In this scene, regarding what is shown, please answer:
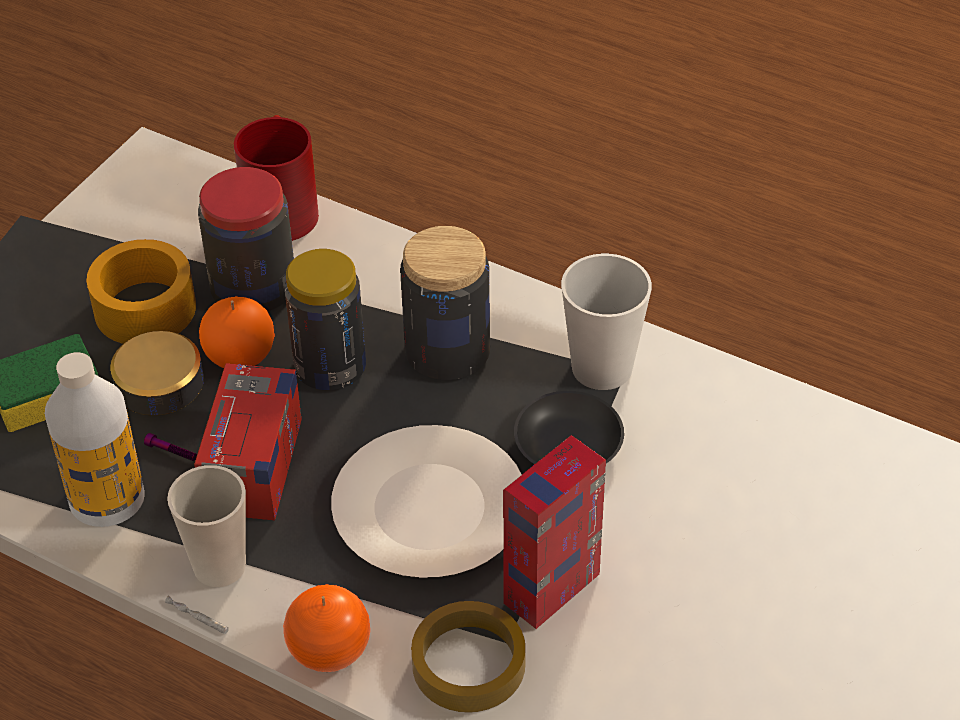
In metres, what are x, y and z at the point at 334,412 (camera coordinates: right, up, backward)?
(-0.138, -0.050, -1.786)

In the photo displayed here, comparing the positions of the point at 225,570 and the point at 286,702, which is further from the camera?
the point at 286,702

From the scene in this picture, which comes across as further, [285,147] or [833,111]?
[833,111]

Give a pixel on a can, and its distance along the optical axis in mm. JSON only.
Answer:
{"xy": [157, 372], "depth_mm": 1777}

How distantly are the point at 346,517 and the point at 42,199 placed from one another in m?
1.726

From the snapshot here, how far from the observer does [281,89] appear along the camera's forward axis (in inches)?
135.13

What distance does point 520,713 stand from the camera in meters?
1.557

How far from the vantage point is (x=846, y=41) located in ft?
11.514

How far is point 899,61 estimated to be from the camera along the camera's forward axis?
3.467 m

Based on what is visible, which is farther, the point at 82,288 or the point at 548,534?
the point at 82,288

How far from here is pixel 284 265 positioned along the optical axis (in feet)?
6.068

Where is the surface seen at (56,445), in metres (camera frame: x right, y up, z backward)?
(-0.366, -0.074, -1.630)

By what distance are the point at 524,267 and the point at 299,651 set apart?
5.305 feet

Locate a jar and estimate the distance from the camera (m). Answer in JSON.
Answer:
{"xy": [325, 319], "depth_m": 1.728}

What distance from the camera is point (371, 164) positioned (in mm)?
3287

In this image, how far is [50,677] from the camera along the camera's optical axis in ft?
8.417

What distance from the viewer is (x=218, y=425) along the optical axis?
1683 millimetres

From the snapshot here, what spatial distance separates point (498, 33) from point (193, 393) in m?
1.890

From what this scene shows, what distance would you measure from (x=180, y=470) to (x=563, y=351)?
0.387m
